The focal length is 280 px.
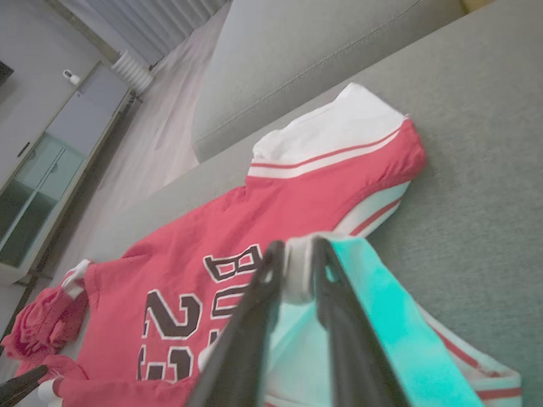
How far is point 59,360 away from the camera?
0.310 meters

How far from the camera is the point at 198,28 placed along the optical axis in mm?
3426

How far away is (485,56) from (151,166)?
1.851 m

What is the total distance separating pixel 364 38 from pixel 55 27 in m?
3.660

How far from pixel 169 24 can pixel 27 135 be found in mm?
2080

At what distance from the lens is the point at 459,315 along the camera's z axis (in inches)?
5.02

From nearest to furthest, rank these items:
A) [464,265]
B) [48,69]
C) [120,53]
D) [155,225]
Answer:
[464,265] → [155,225] → [48,69] → [120,53]

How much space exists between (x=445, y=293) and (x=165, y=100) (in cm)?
273.0

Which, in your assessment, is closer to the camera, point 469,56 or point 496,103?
point 496,103

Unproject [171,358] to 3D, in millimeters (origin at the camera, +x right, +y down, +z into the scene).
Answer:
(-83, 129, 228)

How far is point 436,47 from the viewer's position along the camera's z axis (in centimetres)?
25.2

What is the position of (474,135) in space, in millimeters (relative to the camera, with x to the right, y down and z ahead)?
(133, -45, 174)

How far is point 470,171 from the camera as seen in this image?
162 mm

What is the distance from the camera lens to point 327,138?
25.0cm

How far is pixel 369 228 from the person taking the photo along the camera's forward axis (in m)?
0.161

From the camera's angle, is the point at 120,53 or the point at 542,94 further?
the point at 120,53

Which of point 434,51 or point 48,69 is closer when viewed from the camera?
point 434,51

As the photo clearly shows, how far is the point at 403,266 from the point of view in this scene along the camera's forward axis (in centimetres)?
15.6

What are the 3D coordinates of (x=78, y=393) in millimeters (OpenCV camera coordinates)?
(-168, 165, 236)

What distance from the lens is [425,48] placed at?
0.861ft

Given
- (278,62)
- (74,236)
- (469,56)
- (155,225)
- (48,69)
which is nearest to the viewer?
(469,56)

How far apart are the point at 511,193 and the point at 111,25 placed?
4541 mm

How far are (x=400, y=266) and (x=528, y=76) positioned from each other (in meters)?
0.157
